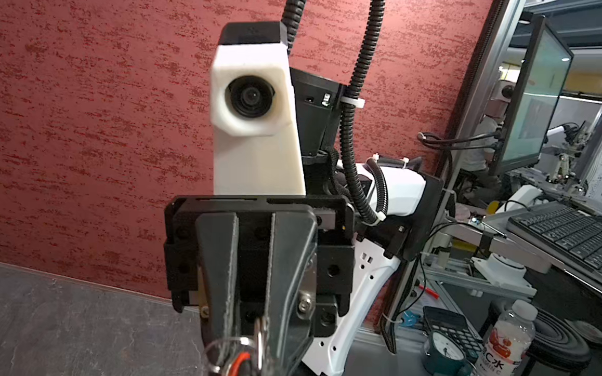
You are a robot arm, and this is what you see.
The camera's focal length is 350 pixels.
- pixel (189, 286) or pixel (109, 38) in front: Pixel (189, 286).
- distance camera to pixel (453, 310): 1.112 m.
- estimated depth of pixel (18, 77): 0.652 m.
- larger camera distance pixel (433, 312) or pixel (448, 60): Pixel (433, 312).
- pixel (2, 253) camera range: 0.770 m.
- est. distance pixel (453, 310) to pixel (189, 286): 1.087 m.
